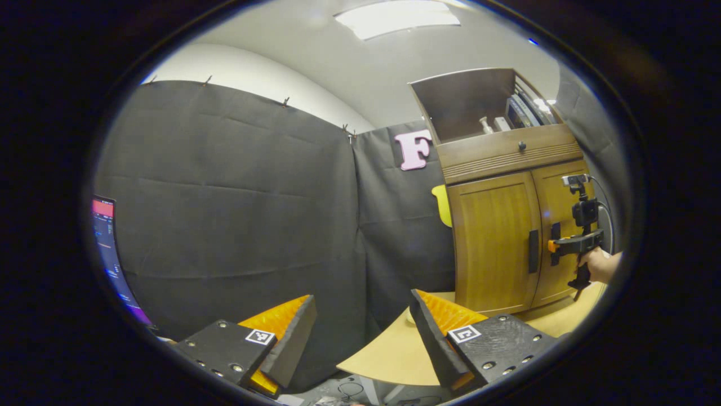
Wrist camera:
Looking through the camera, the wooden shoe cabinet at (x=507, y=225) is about 13 in away.
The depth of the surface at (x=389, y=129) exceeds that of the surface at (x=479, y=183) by 27 in.
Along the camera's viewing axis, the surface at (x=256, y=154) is 26 in out.
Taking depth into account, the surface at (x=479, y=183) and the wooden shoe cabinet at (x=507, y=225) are 5 in apart.
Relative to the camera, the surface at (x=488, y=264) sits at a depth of 13 in.
